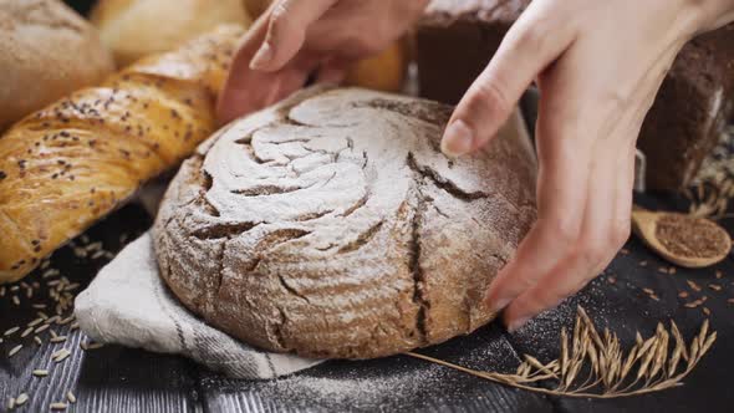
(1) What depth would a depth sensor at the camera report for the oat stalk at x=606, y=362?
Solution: roughly 431 mm
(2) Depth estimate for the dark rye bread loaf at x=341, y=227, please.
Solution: roughly 432 mm
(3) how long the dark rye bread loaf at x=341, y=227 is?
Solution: roughly 204 mm
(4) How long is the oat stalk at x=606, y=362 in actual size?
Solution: roughly 157 mm
